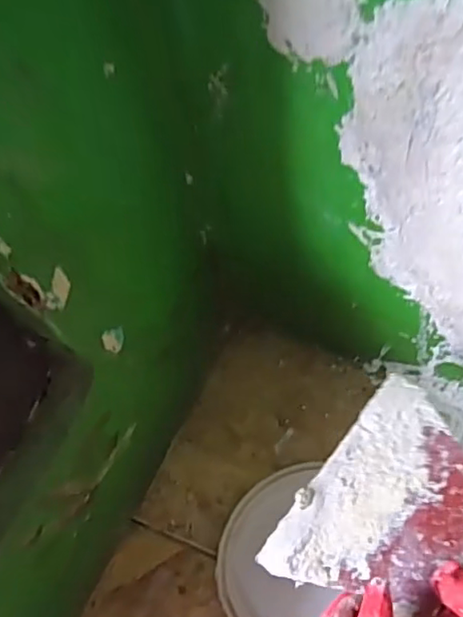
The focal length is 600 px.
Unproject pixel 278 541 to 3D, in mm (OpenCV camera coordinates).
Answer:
(32, 165, 406)

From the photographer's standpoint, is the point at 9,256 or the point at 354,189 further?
the point at 354,189

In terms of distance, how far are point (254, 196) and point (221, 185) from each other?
0.085 ft

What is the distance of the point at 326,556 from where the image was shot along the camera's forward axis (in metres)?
0.393

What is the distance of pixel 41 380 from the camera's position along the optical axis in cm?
42.0

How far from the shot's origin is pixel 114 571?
0.528 metres

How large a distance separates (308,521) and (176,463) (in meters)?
0.190

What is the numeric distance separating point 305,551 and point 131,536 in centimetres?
20.5

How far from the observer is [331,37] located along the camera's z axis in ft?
1.099

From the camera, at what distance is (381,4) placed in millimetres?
307

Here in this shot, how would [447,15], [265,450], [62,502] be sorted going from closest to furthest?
1. [447,15]
2. [62,502]
3. [265,450]

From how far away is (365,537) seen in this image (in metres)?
0.393

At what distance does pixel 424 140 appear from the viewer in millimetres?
348

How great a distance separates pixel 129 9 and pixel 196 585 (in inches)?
16.28

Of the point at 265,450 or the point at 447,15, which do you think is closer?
the point at 447,15

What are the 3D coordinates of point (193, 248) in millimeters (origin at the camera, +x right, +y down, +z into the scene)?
(-26, -41, 534)

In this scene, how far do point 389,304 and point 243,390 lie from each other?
0.579 feet

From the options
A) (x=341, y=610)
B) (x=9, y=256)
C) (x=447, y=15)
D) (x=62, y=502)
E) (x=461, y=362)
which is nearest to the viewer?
(x=447, y=15)

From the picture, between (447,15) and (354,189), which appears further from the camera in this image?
(354,189)

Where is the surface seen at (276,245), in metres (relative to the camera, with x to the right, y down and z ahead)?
(0.040, -0.046, 0.526)

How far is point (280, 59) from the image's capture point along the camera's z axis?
14.37 inches

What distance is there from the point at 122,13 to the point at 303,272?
0.229 meters

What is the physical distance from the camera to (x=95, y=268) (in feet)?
1.310
